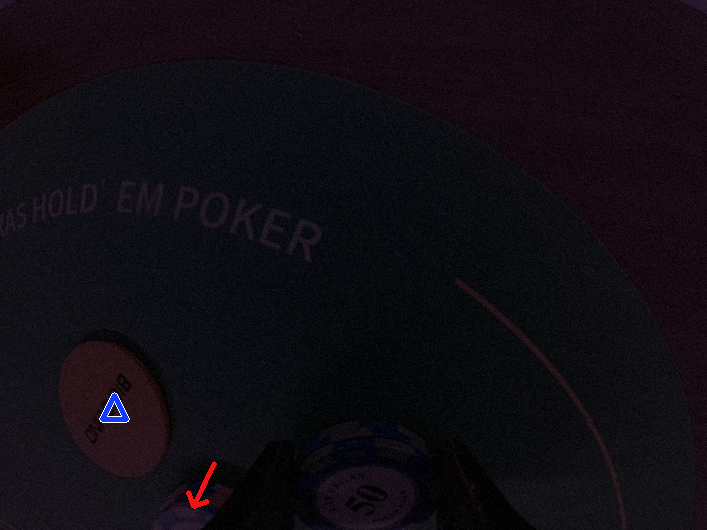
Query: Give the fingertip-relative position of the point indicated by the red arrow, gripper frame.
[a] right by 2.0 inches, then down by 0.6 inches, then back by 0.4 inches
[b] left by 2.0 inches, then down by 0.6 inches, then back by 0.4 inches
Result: b
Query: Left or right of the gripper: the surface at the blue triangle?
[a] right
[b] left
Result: b
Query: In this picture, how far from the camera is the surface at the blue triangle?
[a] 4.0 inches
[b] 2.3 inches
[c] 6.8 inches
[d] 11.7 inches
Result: a
